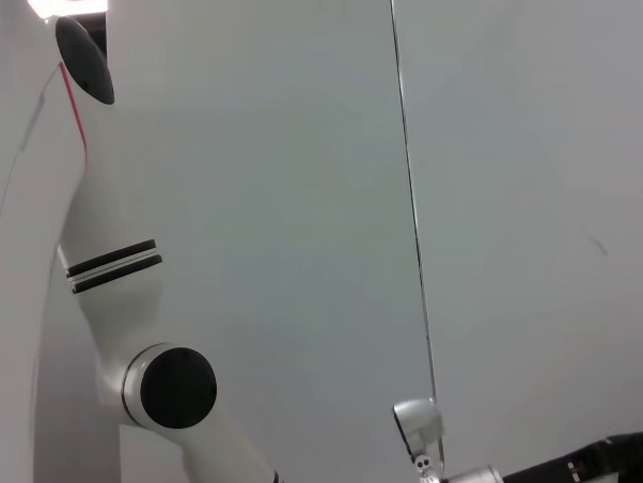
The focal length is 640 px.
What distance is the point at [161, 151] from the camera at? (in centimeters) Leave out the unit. 92.6
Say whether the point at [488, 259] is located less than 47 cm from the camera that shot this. No
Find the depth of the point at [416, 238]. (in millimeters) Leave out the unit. 892
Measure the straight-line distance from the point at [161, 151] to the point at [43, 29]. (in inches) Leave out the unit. 22.2
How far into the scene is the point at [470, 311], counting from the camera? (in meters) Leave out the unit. 0.870
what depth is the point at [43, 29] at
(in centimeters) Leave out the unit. 36.7
